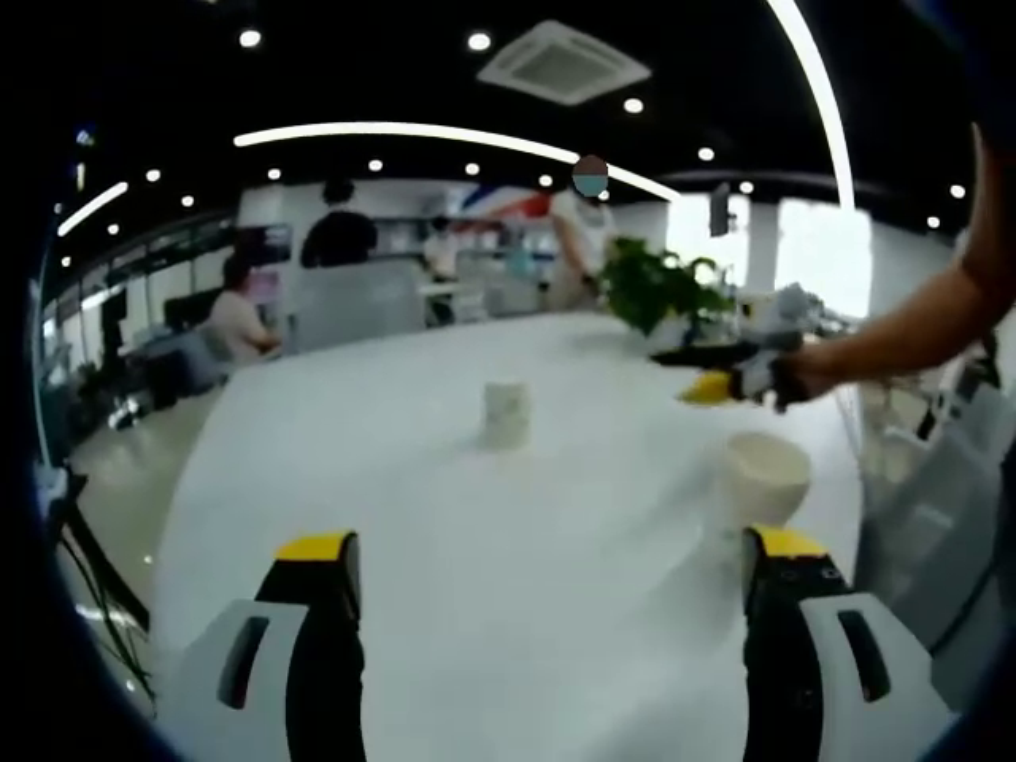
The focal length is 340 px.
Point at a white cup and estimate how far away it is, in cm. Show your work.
Position in the image: (505, 400)
Edges: (484, 415), (529, 415)
Span in the image = 529 − 484 = 45 px
Physical span ≈ 5.4 cm
Distance from the camera = focal length × physical span ÷ span in the image = 340 × 5.4 ÷ 45 = 40.8 cm
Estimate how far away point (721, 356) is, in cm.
37.8
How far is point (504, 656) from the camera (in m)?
0.17
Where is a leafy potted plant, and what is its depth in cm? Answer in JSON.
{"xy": [654, 292], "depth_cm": 76.9}
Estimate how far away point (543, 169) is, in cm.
542.4
